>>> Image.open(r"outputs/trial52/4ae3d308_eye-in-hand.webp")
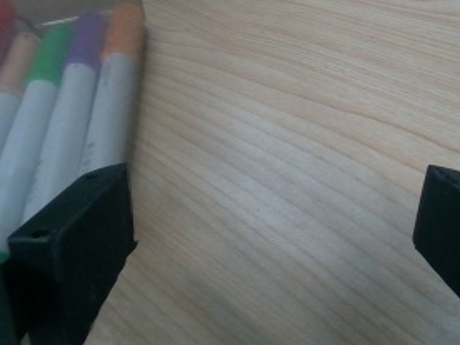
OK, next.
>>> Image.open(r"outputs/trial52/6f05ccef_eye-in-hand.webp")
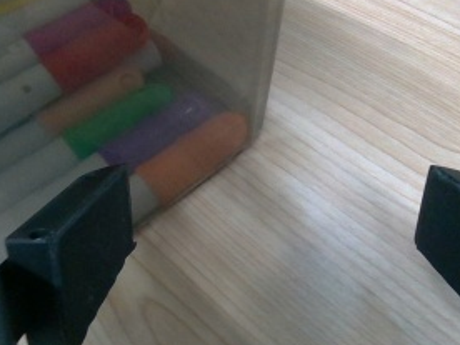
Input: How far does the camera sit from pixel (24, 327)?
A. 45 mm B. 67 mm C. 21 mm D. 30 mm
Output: B
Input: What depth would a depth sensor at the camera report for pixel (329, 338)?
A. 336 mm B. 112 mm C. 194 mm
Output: B
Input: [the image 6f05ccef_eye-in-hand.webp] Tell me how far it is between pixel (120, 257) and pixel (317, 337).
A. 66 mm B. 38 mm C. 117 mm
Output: A
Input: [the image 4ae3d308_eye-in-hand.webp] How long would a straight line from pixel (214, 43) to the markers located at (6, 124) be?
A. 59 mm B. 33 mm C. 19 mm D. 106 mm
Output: D
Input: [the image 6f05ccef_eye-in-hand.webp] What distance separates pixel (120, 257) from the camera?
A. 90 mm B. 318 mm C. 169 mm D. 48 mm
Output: A
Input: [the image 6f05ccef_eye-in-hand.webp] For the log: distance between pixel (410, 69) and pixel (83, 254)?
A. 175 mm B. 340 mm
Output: A
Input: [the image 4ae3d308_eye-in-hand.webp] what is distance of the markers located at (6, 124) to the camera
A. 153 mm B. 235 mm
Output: A
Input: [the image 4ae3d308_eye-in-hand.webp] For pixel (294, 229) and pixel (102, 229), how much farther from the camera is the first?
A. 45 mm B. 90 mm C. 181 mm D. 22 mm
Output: A
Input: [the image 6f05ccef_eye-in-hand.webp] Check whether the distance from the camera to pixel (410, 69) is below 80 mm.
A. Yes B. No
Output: B
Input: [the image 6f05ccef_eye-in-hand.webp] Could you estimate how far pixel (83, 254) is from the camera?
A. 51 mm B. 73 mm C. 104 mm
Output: B
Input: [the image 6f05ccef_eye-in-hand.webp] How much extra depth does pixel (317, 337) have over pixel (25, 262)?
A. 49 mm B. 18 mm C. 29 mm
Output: A
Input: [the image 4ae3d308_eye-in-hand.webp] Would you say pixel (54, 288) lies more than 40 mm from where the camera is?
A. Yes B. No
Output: A
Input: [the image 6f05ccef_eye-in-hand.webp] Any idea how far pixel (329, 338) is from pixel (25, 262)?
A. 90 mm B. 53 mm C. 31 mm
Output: A
